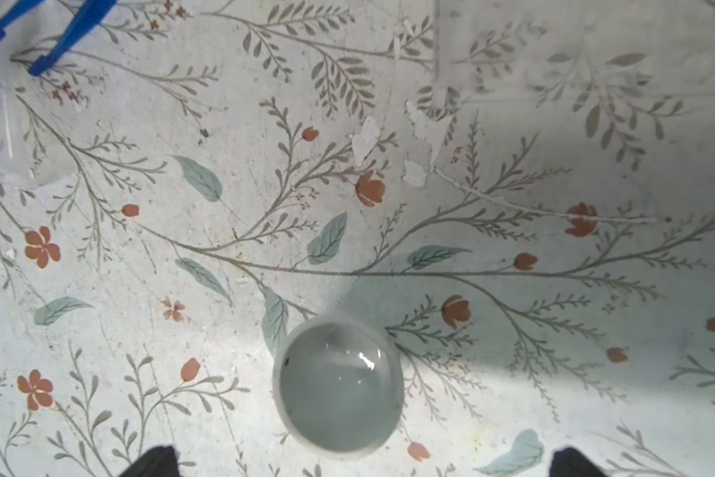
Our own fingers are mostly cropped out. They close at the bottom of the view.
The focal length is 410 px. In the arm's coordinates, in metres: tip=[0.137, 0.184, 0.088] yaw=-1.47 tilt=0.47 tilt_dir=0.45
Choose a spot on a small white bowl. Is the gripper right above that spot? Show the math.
Small white bowl: pixel (338, 423)
Where the gripper would land: (382, 389)
Gap right in the picture ≈ -0.014 m
Gap up in the picture ≈ -0.010 m
Picture right, in the arm's axes = (cos(yaw), sin(yaw)) = (cos(-1.47), sin(-1.47)) = (0.101, -0.995)
Picture up, in the arm's axes = (-sin(yaw), cos(yaw)) = (0.995, 0.101)
Move = gap right * picture right + gap up * picture up = -0.014 * (0.101, -0.995) + (-0.010) * (0.995, 0.101) = (-0.011, 0.013) m
New position = tip + move = (0.137, 0.184) + (-0.011, 0.013) = (0.126, 0.197) m
Distance to move = sqrt((-0.011)^2 + 0.013^2) = 0.017 m
Lined up (within 0.02 m)? 0.017 < 0.02, so yes
